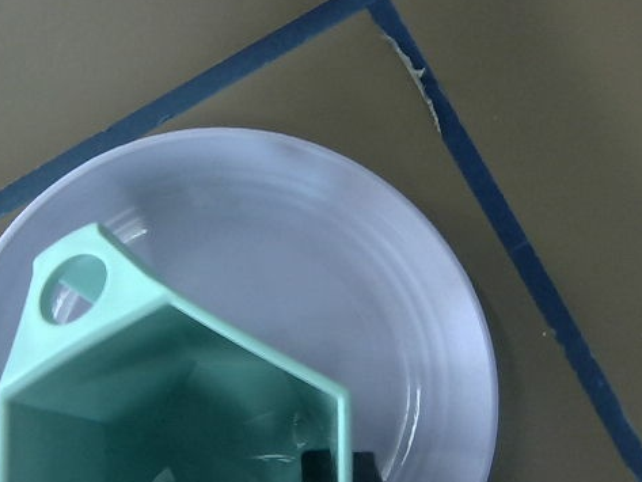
How far off is the cup @ 137,414 from whoever took this picture? Tell me briefly.
The camera sees the cup @ 137,414 at a depth of 21.1 cm.

How far off is the plate @ 395,291 from whoever took this picture? Tell me briefly.
The camera sees the plate @ 395,291 at a depth of 24.5 cm.

How far off is pixel 10,242 from whoever took this picture? Tell me briefly.
The camera sees pixel 10,242 at a depth of 22.2 cm.

How far off is pixel 46,242 from whoever took this picture? Tell me briefly.
The camera sees pixel 46,242 at a depth of 22.9 cm.

How far off is pixel 462,387 from whoever took this picture? Tell me briefly.
The camera sees pixel 462,387 at a depth of 23.7 cm.

